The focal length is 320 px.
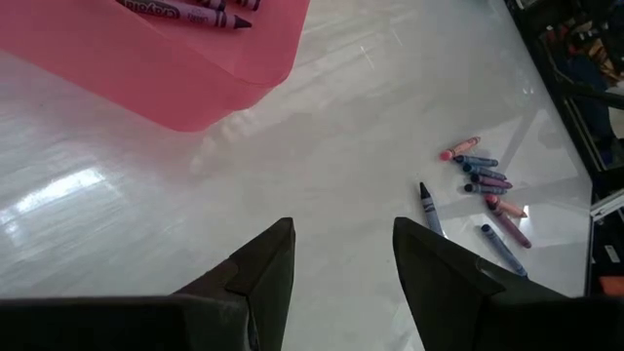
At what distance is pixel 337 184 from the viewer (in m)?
0.22

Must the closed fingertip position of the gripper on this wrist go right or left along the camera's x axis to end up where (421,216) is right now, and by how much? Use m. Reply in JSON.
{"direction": "right", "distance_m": 0.079}

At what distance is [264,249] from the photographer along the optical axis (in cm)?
8.0

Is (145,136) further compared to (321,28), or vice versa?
(321,28)

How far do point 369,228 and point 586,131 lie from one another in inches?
24.45

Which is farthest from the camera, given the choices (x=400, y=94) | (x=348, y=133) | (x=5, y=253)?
(x=400, y=94)

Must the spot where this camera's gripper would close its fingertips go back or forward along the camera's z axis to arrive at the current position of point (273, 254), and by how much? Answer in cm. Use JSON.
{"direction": "back", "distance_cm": 3.3}

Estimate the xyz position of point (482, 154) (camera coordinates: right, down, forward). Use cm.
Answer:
(19.6, -2.7, 36.8)

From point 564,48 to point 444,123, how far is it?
0.42 m

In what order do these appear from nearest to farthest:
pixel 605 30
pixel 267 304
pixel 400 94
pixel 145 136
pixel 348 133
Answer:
pixel 267 304 → pixel 145 136 → pixel 348 133 → pixel 400 94 → pixel 605 30

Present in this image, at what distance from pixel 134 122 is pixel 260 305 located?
0.410 feet

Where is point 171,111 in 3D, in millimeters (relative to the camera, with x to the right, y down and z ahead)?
(-64, -29, 141)

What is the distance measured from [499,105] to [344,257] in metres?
0.39

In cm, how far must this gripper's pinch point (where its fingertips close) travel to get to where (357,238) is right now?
10.8

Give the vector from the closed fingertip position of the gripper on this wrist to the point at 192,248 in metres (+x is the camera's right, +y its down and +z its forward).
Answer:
(-0.068, 0.015, 0.040)

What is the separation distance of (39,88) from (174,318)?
14.9 centimetres

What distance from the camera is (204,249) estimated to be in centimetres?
15.3

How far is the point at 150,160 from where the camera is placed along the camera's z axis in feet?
0.49

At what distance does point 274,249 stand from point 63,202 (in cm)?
10.3

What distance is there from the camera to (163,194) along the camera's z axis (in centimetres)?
14.9

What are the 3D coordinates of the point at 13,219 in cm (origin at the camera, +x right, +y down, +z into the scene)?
(-11.2, 1.6, 11.6)

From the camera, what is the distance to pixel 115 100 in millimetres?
146

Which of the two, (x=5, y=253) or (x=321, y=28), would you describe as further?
(x=321, y=28)

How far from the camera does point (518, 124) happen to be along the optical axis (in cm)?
48.0

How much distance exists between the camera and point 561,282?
0.40 meters

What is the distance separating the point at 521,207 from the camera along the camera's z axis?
0.39 metres

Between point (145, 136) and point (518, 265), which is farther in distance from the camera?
point (518, 265)
